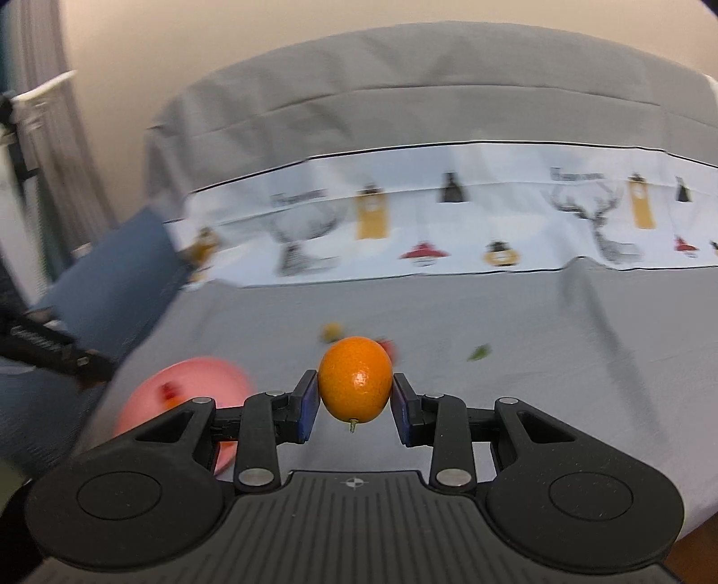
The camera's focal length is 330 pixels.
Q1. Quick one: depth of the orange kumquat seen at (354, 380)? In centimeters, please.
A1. 12.8cm

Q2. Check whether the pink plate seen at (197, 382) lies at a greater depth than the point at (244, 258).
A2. no

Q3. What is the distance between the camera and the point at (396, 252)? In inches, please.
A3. 24.1in

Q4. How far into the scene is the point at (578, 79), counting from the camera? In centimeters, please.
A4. 49.9cm

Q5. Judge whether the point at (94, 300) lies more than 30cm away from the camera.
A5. yes

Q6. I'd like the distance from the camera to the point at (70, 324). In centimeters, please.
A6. 36.2cm

